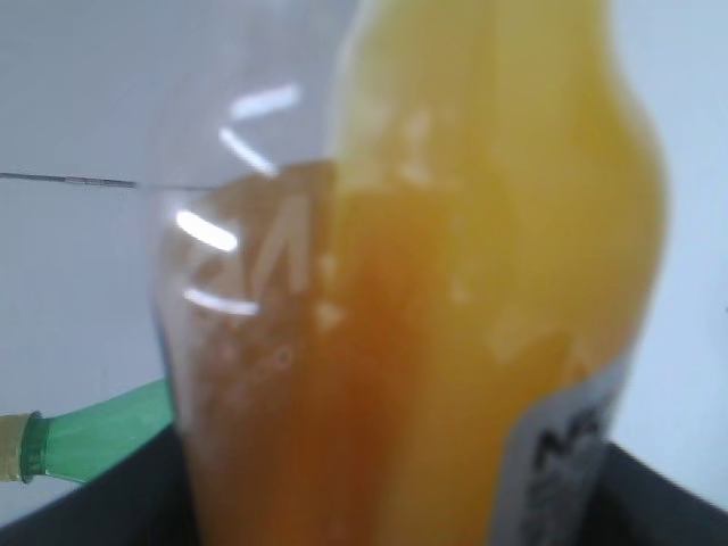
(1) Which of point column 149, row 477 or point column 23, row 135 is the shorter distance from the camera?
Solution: Point column 149, row 477 is nearer.
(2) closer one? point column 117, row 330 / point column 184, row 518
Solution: Point column 184, row 518 is closer to the camera.
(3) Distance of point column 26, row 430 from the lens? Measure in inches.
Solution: Point column 26, row 430 sits about 10.2 inches away.
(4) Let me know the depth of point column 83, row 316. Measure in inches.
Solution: It's about 14.2 inches away.
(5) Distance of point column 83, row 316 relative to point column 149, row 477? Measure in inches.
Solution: I get 12.7 inches.
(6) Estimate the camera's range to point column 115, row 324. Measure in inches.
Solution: Maybe 14.2 inches.
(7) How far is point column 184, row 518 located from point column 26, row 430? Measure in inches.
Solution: Close to 9.2 inches.
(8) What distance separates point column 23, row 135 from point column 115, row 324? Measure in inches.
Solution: Best guess: 4.9 inches.
